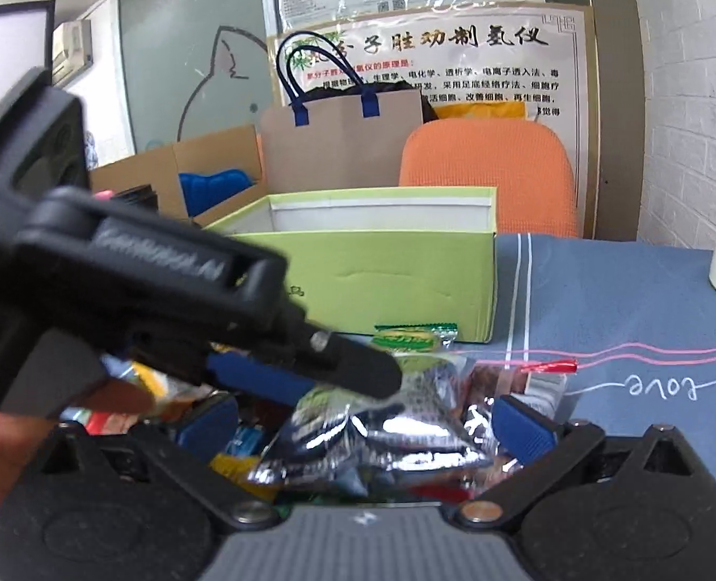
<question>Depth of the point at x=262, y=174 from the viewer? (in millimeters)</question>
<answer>994 millimeters</answer>
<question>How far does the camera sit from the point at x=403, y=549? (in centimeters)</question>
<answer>4.6 centimeters</answer>
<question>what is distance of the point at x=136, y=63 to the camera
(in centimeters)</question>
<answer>134.1 centimeters</answer>
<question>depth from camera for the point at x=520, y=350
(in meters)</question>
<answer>0.274 meters</answer>
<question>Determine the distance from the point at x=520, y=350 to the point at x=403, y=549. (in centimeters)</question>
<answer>25.5 centimeters</answer>
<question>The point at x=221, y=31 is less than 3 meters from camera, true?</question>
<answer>Yes</answer>
